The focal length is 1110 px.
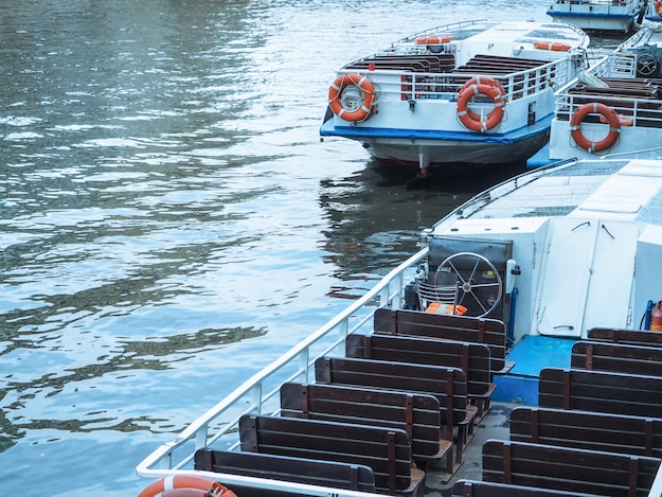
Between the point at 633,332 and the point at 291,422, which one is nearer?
the point at 291,422

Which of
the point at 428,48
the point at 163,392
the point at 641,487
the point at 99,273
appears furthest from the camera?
the point at 428,48

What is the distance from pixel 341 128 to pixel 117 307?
833cm

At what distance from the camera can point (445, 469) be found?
9679mm

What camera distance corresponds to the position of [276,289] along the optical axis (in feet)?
61.4

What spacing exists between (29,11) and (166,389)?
1849 inches

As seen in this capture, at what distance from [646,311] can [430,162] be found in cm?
1305

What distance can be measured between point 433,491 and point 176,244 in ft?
40.9

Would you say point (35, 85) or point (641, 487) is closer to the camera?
point (641, 487)

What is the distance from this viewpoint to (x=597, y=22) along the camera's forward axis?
56931 millimetres

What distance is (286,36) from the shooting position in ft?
168

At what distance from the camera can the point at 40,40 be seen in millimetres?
46506

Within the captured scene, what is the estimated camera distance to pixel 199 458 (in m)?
8.36

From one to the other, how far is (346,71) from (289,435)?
16087 millimetres

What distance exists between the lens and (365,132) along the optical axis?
24078 millimetres

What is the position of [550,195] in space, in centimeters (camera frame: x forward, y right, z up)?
(1453, 288, 70)

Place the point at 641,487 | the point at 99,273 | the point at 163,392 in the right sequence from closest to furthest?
1. the point at 641,487
2. the point at 163,392
3. the point at 99,273

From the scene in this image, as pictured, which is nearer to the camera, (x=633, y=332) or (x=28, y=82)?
(x=633, y=332)

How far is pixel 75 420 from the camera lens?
549 inches

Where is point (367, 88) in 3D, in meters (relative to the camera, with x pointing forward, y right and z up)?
(23.64, 0.77, 3.42)

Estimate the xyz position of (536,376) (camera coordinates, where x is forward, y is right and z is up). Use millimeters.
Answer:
(11780, 2189, -1366)

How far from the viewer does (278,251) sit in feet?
68.2

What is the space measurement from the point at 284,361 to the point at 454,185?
16541 millimetres
